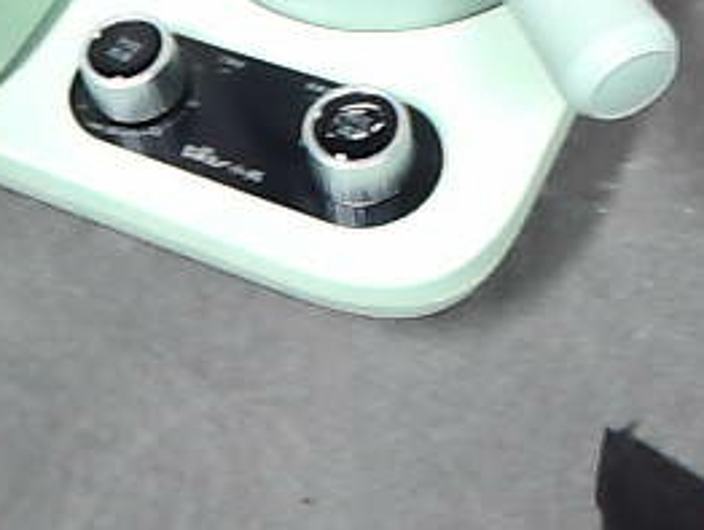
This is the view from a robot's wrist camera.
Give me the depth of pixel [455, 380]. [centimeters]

40.6 centimeters

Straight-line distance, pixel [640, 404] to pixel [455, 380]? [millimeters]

57 millimeters

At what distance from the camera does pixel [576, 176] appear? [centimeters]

44.1 centimeters

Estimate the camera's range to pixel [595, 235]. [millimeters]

428 millimeters

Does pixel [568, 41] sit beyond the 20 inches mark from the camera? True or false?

false

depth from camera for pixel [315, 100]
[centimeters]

39.6 centimeters

